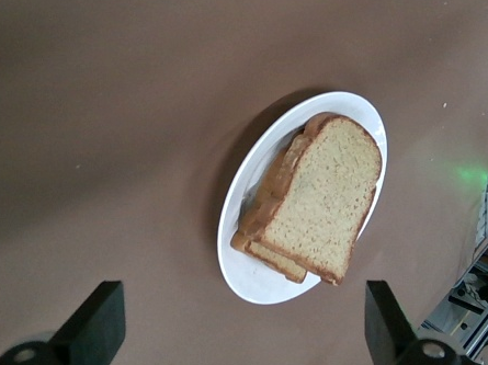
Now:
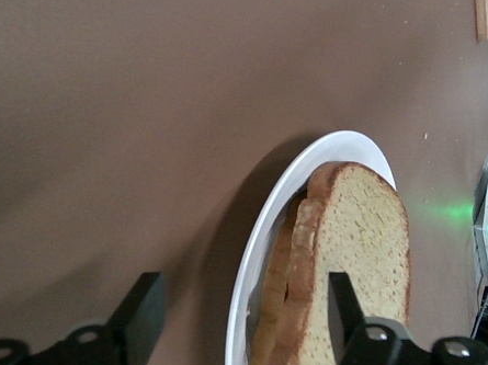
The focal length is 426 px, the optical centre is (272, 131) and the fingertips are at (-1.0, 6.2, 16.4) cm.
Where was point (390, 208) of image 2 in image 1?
[368, 156]
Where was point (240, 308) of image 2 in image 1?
[236, 193]
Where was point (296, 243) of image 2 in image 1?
[285, 162]
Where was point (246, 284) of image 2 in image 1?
[244, 180]
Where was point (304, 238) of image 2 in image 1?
[290, 160]
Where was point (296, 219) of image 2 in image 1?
[290, 147]
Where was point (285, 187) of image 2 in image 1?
[285, 123]
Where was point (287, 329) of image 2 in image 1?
[264, 213]
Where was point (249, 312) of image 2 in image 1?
[245, 198]
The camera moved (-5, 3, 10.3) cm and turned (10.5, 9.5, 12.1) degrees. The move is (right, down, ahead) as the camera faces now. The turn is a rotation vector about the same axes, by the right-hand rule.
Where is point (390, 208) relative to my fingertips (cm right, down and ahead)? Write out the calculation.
Match in image 1: (368, 156)
Lens distortion: small
Corrected for the turn = (368, 156) rotated by (-10.5, -9.5, -12.1) degrees = (309, 221)
Shift in x = 309 - 390 = -81 px
Pixels from centre = 309 - 272 = 37 px
Depth = (focal length × move right - pixels from centre × move ahead) / shift = (426 × (-5) - 37 × 10.3) / (-81) = (-2130 - 381.1) / (-81) = -2511.1 / (-81) = 31.0 cm
Right of the camera = (x - centre x) × depth / focal length = (390 - 272) × 31.0 / 426 = 8.6 cm
Down from the camera = (y - centre y) × depth / focal length = (208 - 131) × 31.0 / 426 = 5.6 cm
Offset = (right, down, depth) - fingertips = (8.6, 5.6, 31.0) - (-1.0, 6.2, 16.4) = (9.6, -0.6, 14.6) cm
Is that point where the fingertips would close? no
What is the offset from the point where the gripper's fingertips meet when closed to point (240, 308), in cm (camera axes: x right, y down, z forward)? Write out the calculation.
Match in image 1: (236, 193)
Lens distortion: small
Corrected for the turn = (236, 193) rotated by (-10.5, -9.5, -12.1) degrees = (184, 293)
Shift in x = 184 - 240 = -56 px
Pixels from centre = 184 - 272 = -88 px
Depth = (focal length × move right - pixels from centre × move ahead) / shift = (426 × (-5) - (-88) × 10.3) / (-56) = (-2130 - (-906.4)) / (-56) = -1223.6 / (-56) = 21.8 cm
Right of the camera = (x - centre x) × depth / focal length = (240 - 272) × 21.8 / 426 = -1.6 cm
Down from the camera = (y - centre y) × depth / focal length = (308 - 131) × 21.8 / 426 = 9.1 cm
Offset = (right, down, depth) - fingertips = (-1.6, 9.1, 21.8) - (-1.0, 6.2, 16.4) = (-0.6, 2.9, 5.4) cm
Is that point where the fingertips would close? no
